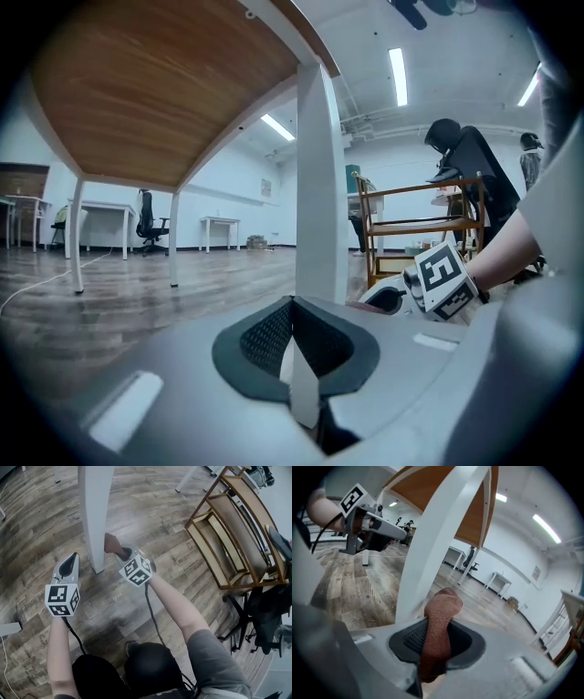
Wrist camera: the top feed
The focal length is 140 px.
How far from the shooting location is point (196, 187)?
2697 millimetres

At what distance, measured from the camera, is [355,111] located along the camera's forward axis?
8.358 ft

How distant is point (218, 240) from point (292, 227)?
226.3 centimetres

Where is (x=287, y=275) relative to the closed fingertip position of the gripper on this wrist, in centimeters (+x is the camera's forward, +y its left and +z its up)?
(117.1, 3.6, -38.2)

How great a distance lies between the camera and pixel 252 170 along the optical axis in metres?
3.892

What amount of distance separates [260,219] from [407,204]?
3990 millimetres

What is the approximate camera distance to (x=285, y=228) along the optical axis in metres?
4.622

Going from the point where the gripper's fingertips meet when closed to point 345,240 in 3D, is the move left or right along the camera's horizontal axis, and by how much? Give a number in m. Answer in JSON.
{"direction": "right", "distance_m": 0.056}

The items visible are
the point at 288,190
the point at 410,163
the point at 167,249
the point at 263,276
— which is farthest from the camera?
the point at 288,190

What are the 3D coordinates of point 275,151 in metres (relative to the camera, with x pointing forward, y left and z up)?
(3.890, 0.454, 2.428)

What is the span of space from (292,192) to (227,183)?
2.082 m

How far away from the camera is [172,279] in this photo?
2.530 feet

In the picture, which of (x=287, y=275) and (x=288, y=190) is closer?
(x=287, y=275)

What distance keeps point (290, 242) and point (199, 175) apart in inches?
125.35

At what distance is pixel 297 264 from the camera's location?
163 mm

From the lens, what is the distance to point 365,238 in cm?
74.3

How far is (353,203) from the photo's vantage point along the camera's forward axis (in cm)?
120.6

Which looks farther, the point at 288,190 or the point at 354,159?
the point at 288,190

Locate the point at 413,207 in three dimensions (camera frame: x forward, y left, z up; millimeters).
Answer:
(2500, -2796, 526)

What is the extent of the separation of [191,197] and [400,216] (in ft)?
15.514

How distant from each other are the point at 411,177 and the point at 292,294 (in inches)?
144.27

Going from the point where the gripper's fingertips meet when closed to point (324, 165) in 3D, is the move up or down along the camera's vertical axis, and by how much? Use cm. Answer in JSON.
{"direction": "up", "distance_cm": 12.6}

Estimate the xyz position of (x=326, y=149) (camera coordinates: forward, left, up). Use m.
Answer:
(0.142, -0.041, 0.092)

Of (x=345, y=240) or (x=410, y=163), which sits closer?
(x=345, y=240)

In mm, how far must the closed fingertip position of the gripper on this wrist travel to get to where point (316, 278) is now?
42

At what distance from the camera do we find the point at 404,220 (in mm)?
770

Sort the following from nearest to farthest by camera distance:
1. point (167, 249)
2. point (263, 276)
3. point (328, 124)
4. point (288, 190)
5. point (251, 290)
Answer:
point (328, 124) < point (251, 290) < point (263, 276) < point (167, 249) < point (288, 190)
